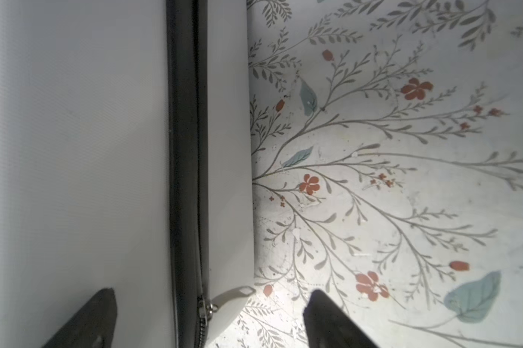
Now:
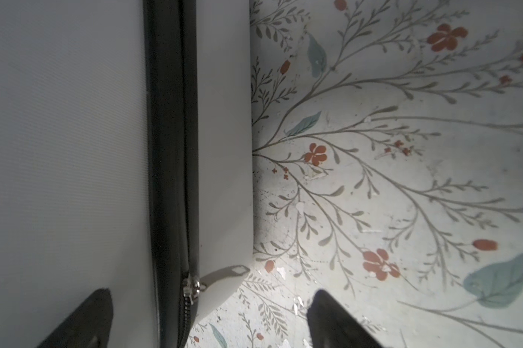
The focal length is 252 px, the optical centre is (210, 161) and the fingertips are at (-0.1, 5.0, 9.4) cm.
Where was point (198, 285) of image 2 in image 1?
[211, 306]
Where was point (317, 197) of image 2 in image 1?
[312, 224]
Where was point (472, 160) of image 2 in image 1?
[443, 192]
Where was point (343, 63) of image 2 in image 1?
[332, 105]
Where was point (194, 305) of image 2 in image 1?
[207, 326]
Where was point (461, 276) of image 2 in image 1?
[441, 295]
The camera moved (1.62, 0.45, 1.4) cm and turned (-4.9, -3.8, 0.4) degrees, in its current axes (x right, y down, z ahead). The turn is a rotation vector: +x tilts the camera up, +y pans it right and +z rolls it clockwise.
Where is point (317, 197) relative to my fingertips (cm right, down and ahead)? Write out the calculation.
Match in image 1: (312, 224)
Lens distortion: small
With the camera's turn undone = (312, 224) rotated by (4.9, 3.8, -0.4) degrees = (330, 202)
Parallax in x = 330 - 317 = 13 px
Pixels from centre = 330 - 210 = 120 px
Depth = (focal length · move right - pixels from centre · move ahead) / parallax = (252 · 1.62 - 120 · 1.4) / 13 = (408.24 - 168) / 13 = 240.24 / 13 = 18.5 cm
Right of the camera ≈ 7.8 cm
Down from the camera ≈ 2.5 cm
Offset = (right, down, depth) - fingertips = (7.8, 2.5, 18.5) - (-0.1, 5.0, 9.4) = (7.9, -2.5, 9.1) cm
Would the fingertips close on that exact spot? no
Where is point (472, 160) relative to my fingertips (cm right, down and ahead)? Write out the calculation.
Match in image 1: (443, 192)
Lens distortion: small, but non-square pixels can throw off triangulation
Depth by eye ≈ 13.0 cm
Right of the camera = (x - centre x) · depth / focal length = (472 - 210) · 13.0 / 252 = 13.5 cm
Down from the camera = (y - centre y) · depth / focal length = (160 - 161) · 13.0 / 252 = -0.1 cm
Offset = (right, down, depth) - fingertips = (13.5, -0.1, 13.0) - (-0.1, 5.0, 9.4) = (13.6, -5.1, 3.6) cm
Would the fingertips close on that exact spot? no
